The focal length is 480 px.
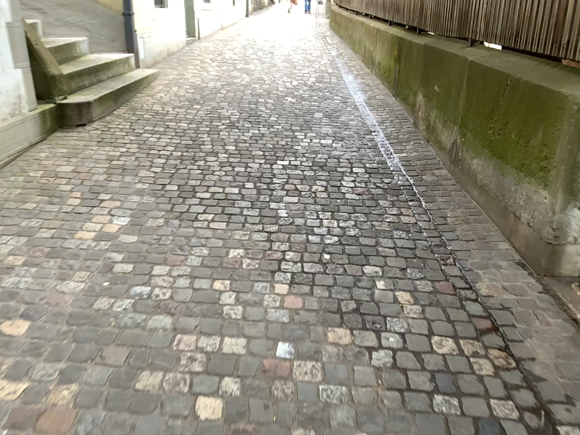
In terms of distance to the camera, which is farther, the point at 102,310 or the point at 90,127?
the point at 90,127

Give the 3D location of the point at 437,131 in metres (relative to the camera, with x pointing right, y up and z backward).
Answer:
(1.29, 0.73, -4.11)

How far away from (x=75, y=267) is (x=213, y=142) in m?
2.08

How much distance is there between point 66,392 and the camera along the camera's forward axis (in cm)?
168

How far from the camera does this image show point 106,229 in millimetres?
2729

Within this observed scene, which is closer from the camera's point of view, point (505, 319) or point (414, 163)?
point (505, 319)

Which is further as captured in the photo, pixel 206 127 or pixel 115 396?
pixel 206 127

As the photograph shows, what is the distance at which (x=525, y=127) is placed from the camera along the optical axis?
2586 mm

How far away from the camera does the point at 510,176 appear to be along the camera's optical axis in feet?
9.06

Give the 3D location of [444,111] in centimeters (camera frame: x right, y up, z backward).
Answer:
(129, 86, -392)

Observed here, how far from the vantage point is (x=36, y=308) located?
6.74 ft

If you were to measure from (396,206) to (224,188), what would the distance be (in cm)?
118

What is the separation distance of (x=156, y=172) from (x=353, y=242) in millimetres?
1606

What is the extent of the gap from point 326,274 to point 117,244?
3.67 ft

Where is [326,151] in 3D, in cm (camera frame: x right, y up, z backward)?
(35, 56, -413)

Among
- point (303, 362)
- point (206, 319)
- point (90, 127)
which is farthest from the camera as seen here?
point (90, 127)

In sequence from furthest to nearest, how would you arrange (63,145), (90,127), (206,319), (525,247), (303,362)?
(90,127) → (63,145) → (525,247) → (206,319) → (303,362)

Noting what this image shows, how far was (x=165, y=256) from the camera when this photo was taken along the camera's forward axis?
2.51 meters

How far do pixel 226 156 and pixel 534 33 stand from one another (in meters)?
2.29

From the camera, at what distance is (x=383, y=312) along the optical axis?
217 centimetres

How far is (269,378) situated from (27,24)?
374 cm

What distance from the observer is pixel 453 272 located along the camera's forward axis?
2.51 meters

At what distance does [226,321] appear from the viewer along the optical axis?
205 centimetres
